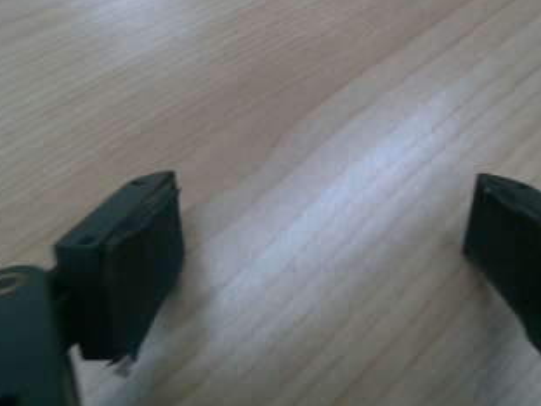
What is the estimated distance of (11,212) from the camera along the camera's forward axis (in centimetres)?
11.2

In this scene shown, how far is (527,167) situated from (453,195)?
0.027 m

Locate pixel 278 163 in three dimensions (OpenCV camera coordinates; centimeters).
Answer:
(0.3, -1.2, 11.5)

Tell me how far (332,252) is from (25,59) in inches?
4.79

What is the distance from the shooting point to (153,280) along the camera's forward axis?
78mm

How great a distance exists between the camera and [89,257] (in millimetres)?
63

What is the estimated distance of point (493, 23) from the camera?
134 millimetres

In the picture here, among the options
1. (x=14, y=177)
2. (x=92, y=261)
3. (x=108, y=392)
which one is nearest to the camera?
(x=92, y=261)

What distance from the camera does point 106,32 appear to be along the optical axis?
138 mm

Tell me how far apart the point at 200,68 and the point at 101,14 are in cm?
4.5

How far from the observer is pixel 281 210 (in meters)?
0.109

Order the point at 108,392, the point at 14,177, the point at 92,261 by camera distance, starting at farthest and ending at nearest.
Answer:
1. the point at 14,177
2. the point at 108,392
3. the point at 92,261

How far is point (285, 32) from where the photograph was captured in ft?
0.444

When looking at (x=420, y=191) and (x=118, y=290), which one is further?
(x=420, y=191)

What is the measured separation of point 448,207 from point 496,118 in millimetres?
38

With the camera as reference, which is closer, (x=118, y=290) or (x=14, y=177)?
(x=118, y=290)

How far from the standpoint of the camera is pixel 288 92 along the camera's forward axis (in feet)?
0.409

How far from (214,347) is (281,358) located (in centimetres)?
1.7

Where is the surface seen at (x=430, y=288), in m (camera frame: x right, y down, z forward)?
(0.044, 0.023, 0.099)

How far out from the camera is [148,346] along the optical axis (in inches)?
3.81

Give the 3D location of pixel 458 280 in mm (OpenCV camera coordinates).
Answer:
(52, 21, 99)

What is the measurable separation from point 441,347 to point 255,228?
0.058 meters

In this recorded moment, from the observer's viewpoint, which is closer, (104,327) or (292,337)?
(104,327)
